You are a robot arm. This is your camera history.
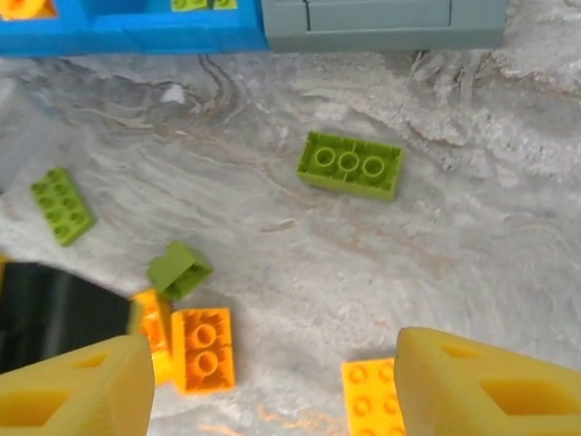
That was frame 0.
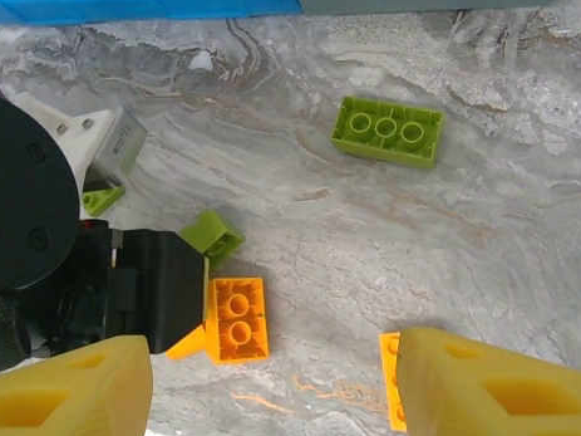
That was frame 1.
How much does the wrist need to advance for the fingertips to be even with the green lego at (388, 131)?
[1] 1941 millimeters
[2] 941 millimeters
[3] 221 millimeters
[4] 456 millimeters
3
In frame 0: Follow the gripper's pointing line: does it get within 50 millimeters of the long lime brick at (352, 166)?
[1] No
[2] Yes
1
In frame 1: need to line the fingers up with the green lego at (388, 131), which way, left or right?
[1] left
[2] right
2
